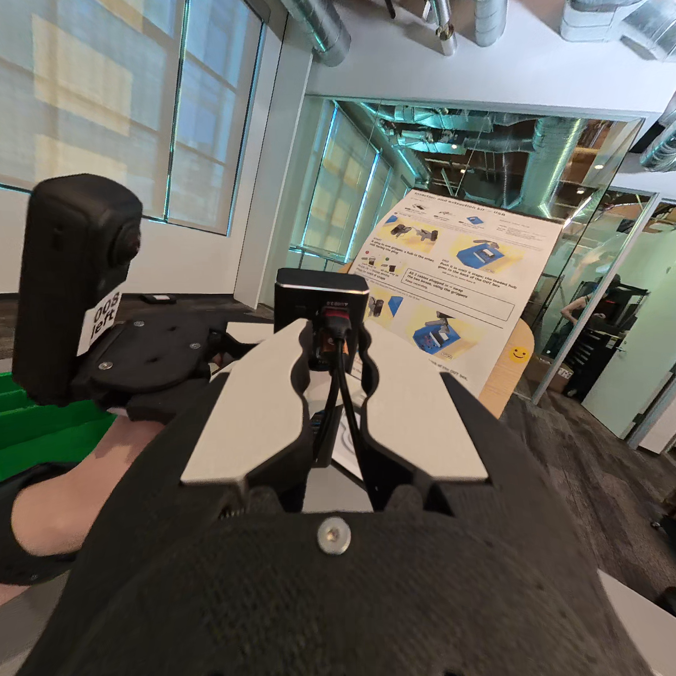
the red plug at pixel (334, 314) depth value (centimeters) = 14.9
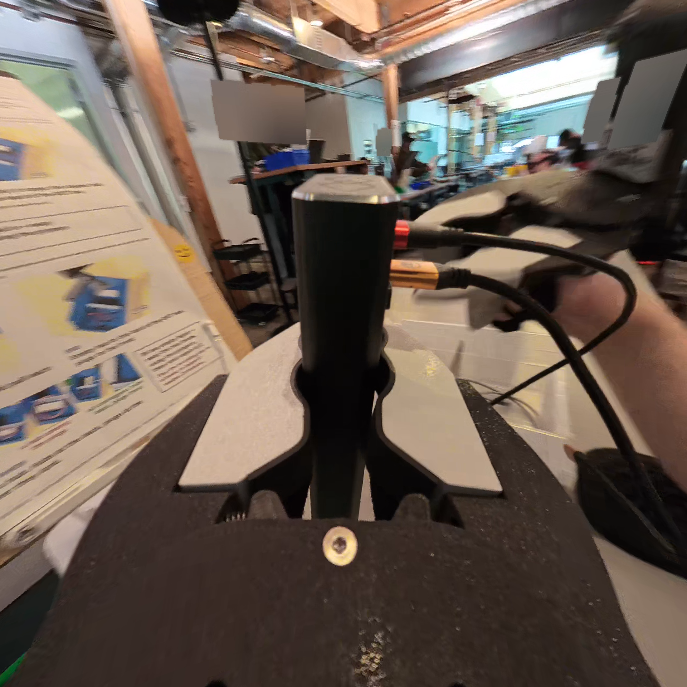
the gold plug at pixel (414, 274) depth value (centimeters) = 9.6
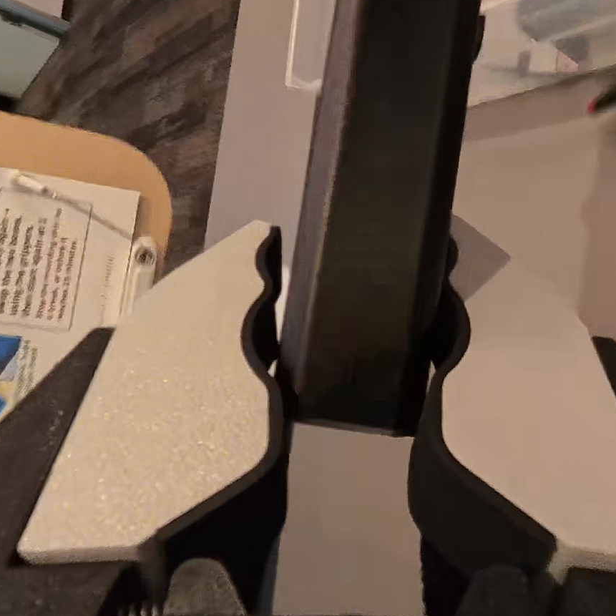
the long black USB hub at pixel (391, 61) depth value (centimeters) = 8.8
